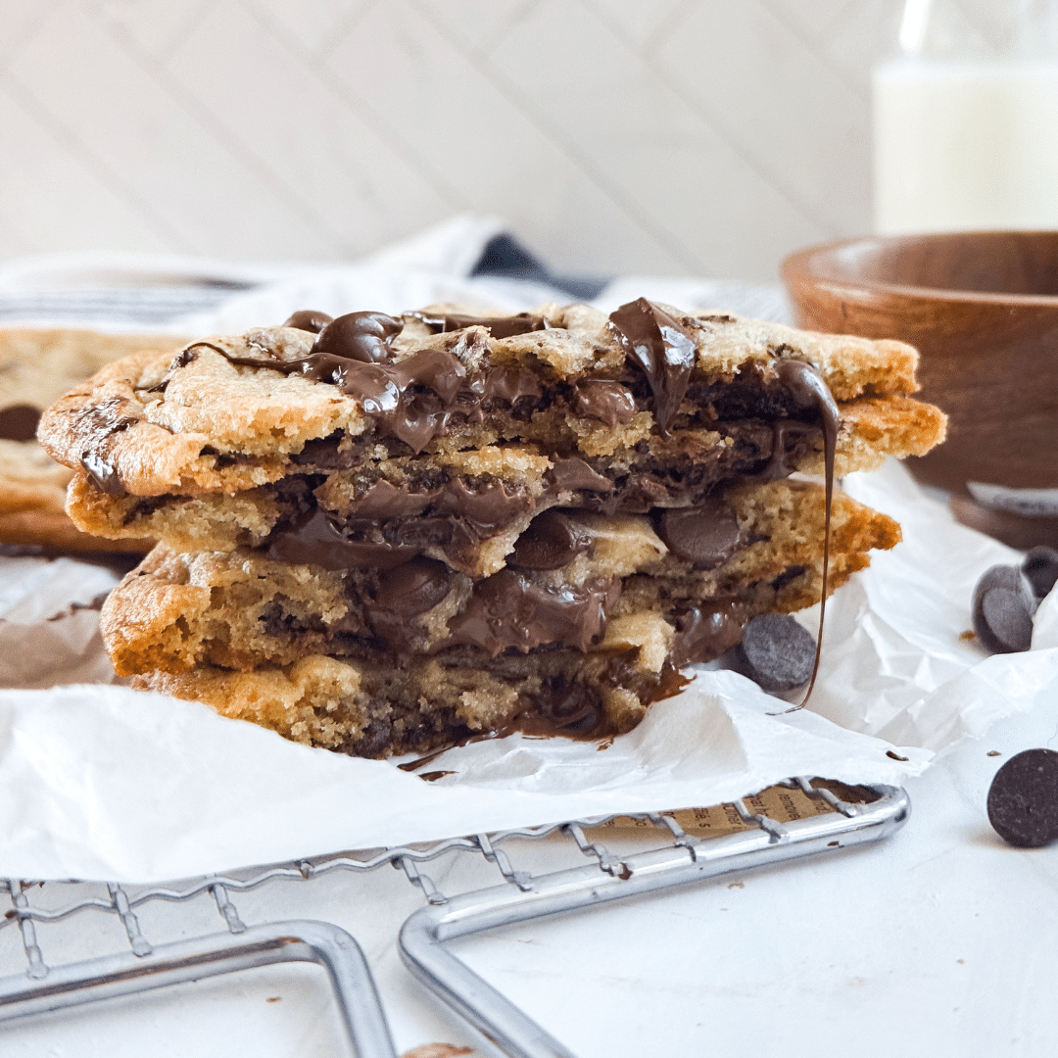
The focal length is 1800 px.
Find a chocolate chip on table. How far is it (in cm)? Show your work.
Location: (1004, 609)
Endpoints: (1002, 566), (1006, 652)
Apparent span = √((1006 − 1002)² + (652 − 566)²) = 86 px
True span ≈ 1.1 cm
Depth = focal length × true span ÷ apparent span = 1800 × 1.1 ÷ 86 = 23.0 cm
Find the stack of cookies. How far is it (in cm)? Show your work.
Location: (472, 509)
Endpoints: (84, 528), (941, 433)
Apparent span = √((941 − 84)² + (528 − 433)²) = 862 px
True span ≈ 10.4 cm
Depth = focal length × true span ÷ apparent span = 1800 × 10.4 ÷ 862 = 21.7 cm
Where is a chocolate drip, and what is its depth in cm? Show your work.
Location: (830, 420)
Endpoints: (810, 366), (810, 697)
Apparent span = 697 − 366 = 331 px
True span ≈ 4.0 cm
Depth = focal length × true span ÷ apparent span = 1800 × 4.0 ÷ 331 = 21.8 cm
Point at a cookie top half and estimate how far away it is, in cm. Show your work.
Location: (451, 387)
Endpoints: (44, 419), (914, 356)
Apparent span = √((914 − 44)² + (419 − 356)²) = 872 px
True span ≈ 10.4 cm
Depth = focal length × true span ÷ apparent span = 1800 × 10.4 ÷ 872 = 21.5 cm
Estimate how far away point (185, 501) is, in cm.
20.5
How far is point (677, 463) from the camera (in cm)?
22.1
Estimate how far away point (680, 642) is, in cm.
22.8
